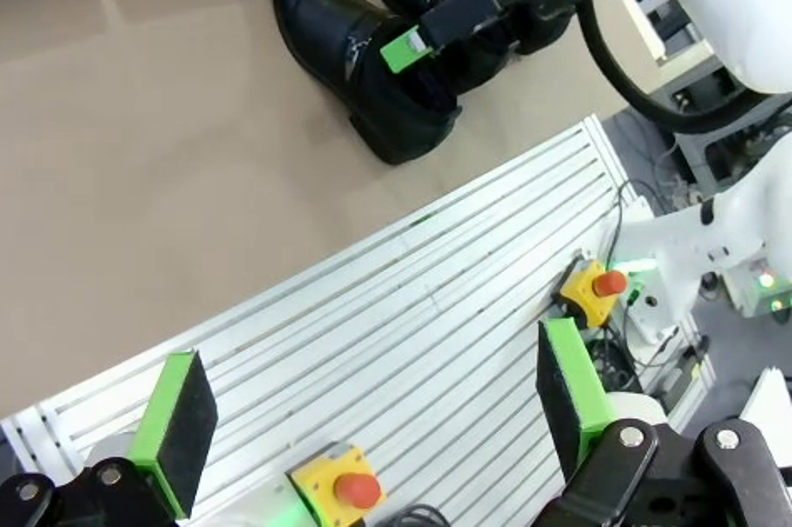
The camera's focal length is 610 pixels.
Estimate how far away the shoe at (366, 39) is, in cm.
62.2
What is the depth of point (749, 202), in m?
0.76
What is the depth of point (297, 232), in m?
0.56
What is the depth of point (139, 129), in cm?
51.4
